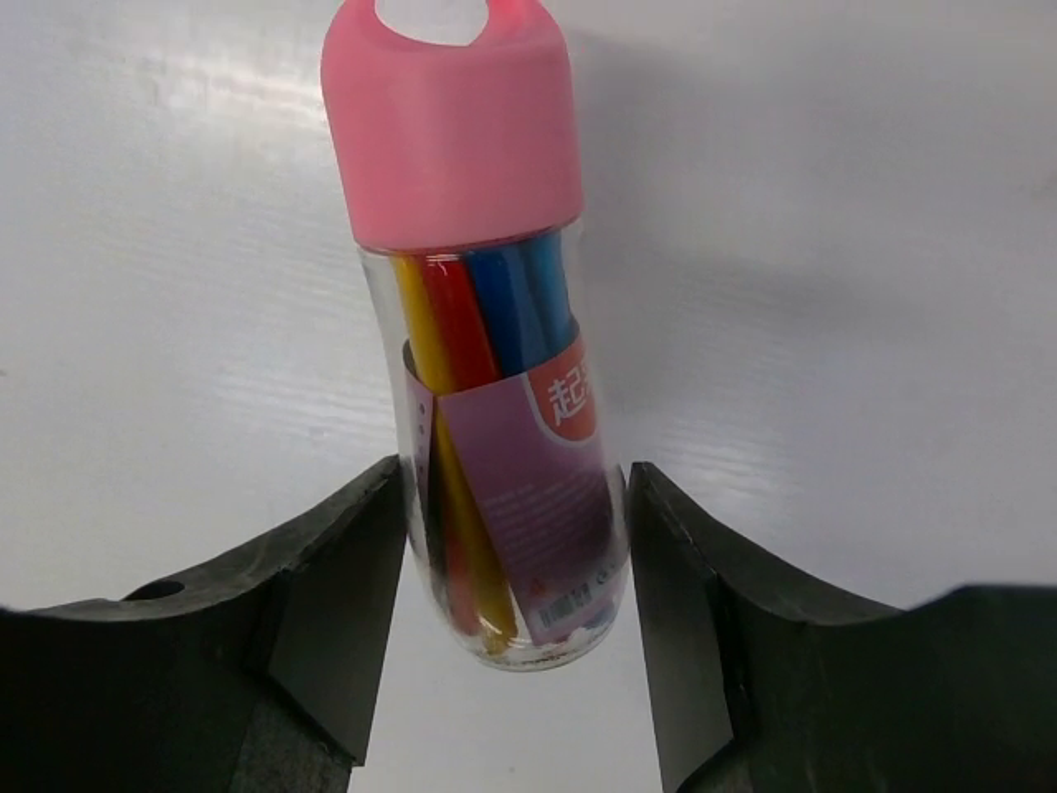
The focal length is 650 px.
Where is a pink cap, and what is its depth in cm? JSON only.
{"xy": [456, 147], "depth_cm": 10.1}
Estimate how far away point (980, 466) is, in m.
0.211
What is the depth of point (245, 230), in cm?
19.4
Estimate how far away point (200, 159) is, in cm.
18.7
